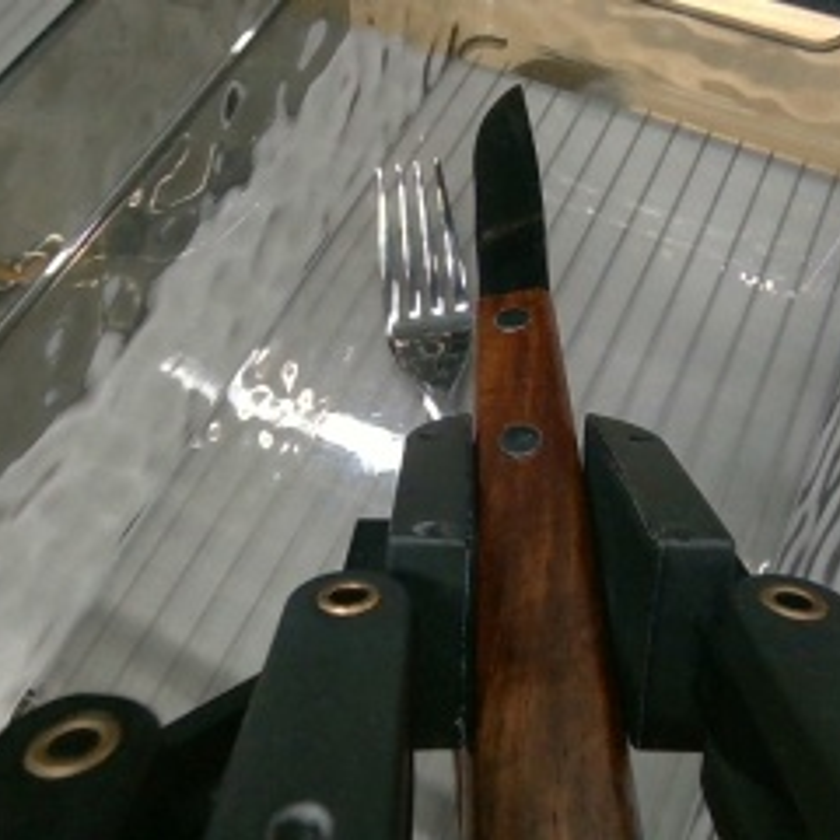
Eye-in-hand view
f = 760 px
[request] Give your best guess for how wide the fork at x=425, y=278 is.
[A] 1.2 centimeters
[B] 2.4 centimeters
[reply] B
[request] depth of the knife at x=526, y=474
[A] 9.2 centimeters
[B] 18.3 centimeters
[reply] A
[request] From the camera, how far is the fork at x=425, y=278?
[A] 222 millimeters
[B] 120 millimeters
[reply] A
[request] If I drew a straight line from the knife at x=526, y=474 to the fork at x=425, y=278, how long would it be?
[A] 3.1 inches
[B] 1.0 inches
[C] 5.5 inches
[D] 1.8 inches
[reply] C
